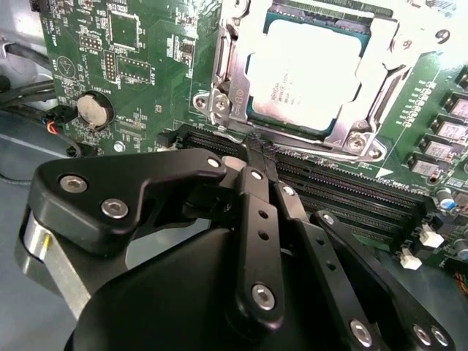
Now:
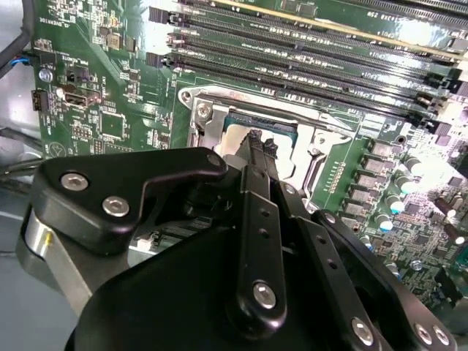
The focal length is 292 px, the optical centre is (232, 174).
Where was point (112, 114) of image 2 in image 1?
[124, 15]
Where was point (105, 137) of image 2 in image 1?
[117, 47]
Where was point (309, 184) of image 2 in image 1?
[377, 113]
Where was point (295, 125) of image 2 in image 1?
[368, 22]
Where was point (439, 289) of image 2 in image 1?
out of view
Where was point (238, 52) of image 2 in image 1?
out of view
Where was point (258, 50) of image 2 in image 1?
out of view
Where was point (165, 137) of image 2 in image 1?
[188, 46]
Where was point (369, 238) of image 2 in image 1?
[451, 191]
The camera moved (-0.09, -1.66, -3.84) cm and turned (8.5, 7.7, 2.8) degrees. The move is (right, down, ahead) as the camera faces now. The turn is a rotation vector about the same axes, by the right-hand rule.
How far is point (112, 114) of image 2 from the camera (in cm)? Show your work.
In image 1: (124, 15)
Lens distortion: small
Corrected for the turn = (124, 15) rotated by (-8.5, -7.7, -2.8) degrees = (79, 66)
Parallax in y = 66 − 114 = -48 px
Pixels from centre = 66 − 174 = -108 px
Depth = (focal length × move down − pixels from centre × move ahead) / parallax = (292 × (-1.66) − (-108) × (-3.84)) / (-48) = (-484.72 − 414.72) / (-48) = -899.44 / (-48) = 18.7 cm
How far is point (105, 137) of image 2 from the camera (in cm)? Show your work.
In image 1: (117, 47)
Lens distortion: small
Corrected for the turn = (117, 47) rotated by (-8.5, -7.7, -2.8) degrees = (71, 96)
Parallax in y = 96 − 137 = -41 px
Pixels from centre = 96 − 174 = -78 px
Depth = (focal length × move down − pixels from centre × move ahead) / parallax = (292 × (-1.66) − (-78) × (-3.84)) / (-41) = (-484.72 − 299.52) / (-41) = -784.24 / (-41) = 19.1 cm
